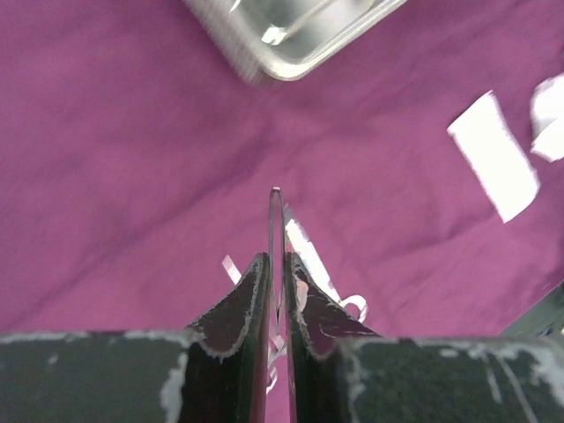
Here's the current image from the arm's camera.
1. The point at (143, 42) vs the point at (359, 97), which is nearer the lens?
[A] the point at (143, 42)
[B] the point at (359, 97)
A
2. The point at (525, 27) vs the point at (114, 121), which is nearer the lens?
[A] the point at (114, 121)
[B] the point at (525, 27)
A
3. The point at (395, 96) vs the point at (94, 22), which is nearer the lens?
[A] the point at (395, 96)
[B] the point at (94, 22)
B
